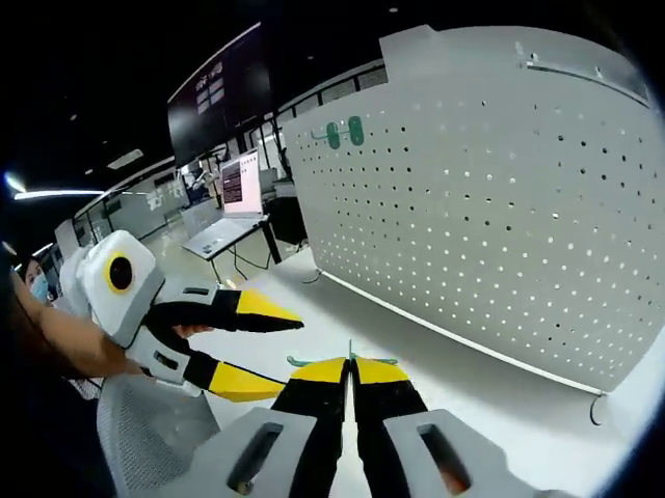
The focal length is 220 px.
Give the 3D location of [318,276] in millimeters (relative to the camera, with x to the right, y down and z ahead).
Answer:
(-68, 55, 549)

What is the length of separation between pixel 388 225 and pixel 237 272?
8.361 feet

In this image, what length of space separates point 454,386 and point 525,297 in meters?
0.153

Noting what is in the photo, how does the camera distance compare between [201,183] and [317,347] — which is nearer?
[317,347]

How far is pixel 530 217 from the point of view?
0.161 meters

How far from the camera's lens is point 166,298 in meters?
0.127

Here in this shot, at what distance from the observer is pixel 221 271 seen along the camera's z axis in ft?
8.302

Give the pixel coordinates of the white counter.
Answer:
(499, 415)

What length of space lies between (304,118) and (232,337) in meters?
0.456

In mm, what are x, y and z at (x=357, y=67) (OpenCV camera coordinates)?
(226, -3420, 2927)

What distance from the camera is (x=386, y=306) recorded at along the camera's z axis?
41.3 cm

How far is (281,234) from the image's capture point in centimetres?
294.4

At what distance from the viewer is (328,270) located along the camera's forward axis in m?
0.524

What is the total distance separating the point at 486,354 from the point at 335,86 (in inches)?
190.10

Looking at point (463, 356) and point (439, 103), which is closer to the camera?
point (439, 103)

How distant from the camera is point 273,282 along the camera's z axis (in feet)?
1.837

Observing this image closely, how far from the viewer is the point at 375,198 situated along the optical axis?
314 millimetres

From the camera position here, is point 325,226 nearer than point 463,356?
No
